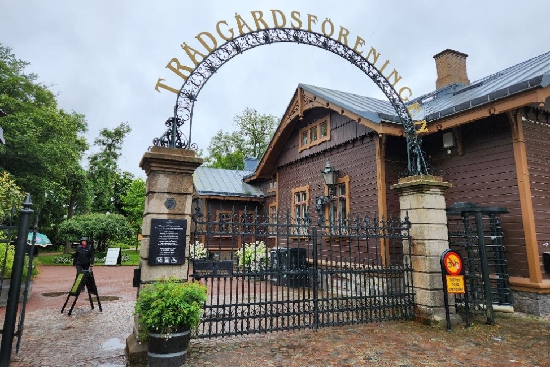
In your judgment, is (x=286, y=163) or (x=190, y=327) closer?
(x=190, y=327)

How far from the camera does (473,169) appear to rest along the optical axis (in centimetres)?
914

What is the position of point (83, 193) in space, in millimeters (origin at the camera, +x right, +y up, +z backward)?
(-16438, -823, -29094)

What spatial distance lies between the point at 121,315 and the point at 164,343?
13.8 ft

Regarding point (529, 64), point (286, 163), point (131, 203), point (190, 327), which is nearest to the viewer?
point (190, 327)

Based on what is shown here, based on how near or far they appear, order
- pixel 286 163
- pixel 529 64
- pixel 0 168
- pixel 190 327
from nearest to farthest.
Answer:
pixel 190 327 < pixel 529 64 < pixel 286 163 < pixel 0 168

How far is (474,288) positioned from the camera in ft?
24.0

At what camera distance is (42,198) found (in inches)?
877

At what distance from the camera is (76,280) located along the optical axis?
7.93m

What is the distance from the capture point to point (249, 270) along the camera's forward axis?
554cm

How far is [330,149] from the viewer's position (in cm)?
1281

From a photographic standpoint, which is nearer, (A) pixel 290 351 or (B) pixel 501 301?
(A) pixel 290 351

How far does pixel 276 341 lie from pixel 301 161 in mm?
9830

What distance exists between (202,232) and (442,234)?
4.89m

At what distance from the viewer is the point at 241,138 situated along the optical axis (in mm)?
39250

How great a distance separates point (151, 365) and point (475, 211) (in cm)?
674

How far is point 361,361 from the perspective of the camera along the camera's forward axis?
15.3 ft

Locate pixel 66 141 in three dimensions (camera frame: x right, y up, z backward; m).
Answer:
(-15.01, 3.05, -24.47)

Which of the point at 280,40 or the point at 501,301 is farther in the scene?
the point at 501,301

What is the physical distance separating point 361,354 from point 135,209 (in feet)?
118

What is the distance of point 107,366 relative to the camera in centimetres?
445

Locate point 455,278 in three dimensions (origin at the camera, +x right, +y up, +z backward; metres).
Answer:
(3.40, -1.79, -6.40)

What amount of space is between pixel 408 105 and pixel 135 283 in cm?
1310
